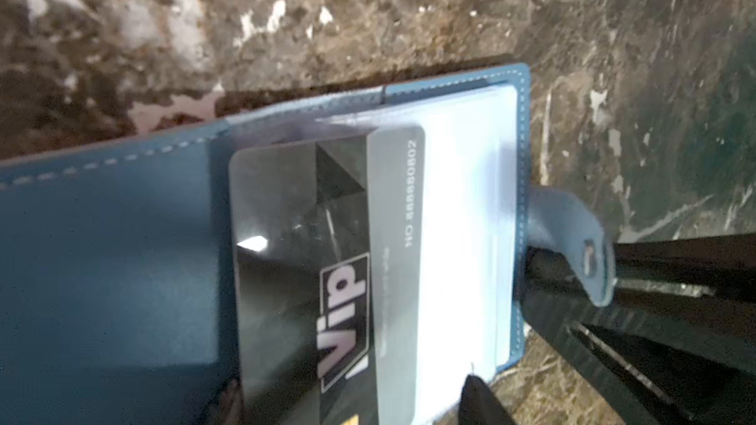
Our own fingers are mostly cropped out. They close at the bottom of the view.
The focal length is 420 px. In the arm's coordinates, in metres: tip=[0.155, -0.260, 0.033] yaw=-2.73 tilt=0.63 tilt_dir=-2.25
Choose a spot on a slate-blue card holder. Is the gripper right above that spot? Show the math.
Slate-blue card holder: pixel (19, 317)
Where the gripper would land: (322, 376)
Offset right in the picture ≈ -0.056 m
Offset up in the picture ≈ 0.028 m
Picture right, in the arm's axes = (cos(yaw), sin(yaw)) = (cos(-2.73), sin(-2.73)) = (-0.916, -0.400)
Picture up, in the arm's axes = (-sin(yaw), cos(yaw)) = (0.400, -0.916)
Move = offset right * picture right + offset up * picture up = -0.056 * (-0.916, -0.400) + 0.028 * (0.400, -0.916) = (0.062, -0.003) m
New position = tip + move = (0.155, -0.260) + (0.062, -0.003) = (0.217, -0.263) m
Length of the move = sqrt(0.062^2 + (-0.003)^2) = 0.062 m
Lined up (within 0.02 m)? 0.062 >= 0.02, so no
